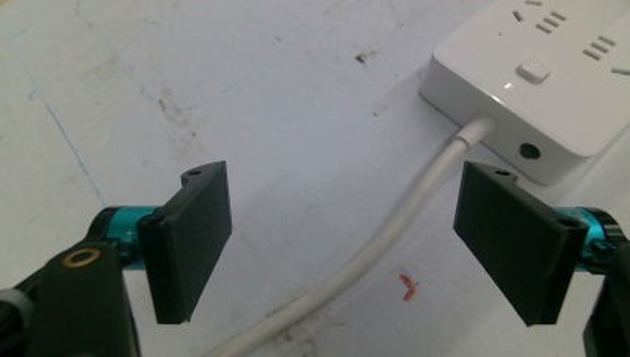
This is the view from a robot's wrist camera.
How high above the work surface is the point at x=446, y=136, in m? 0.000 metres
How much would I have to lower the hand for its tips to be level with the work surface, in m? 0.046 metres
